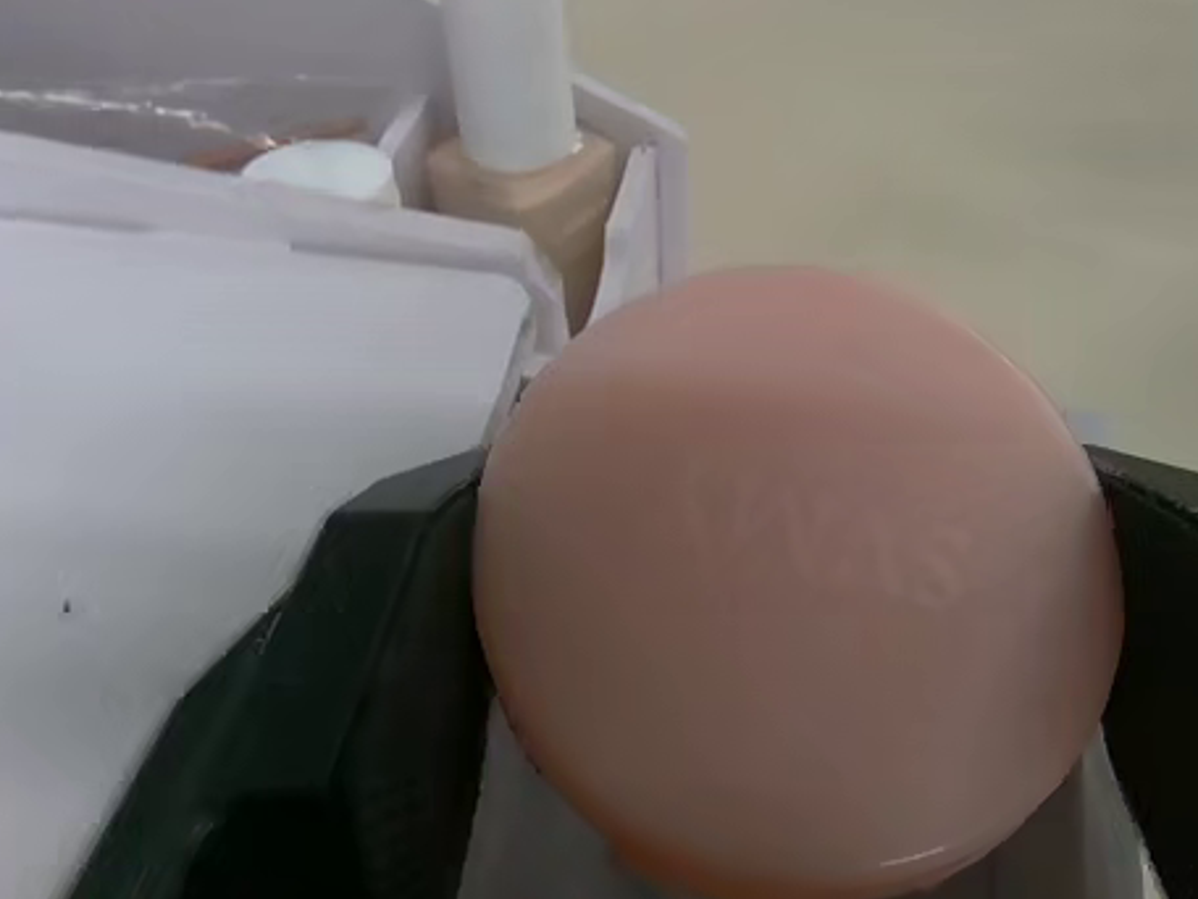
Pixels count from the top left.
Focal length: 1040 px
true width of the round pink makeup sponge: 5 cm
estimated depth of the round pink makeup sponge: 8 cm
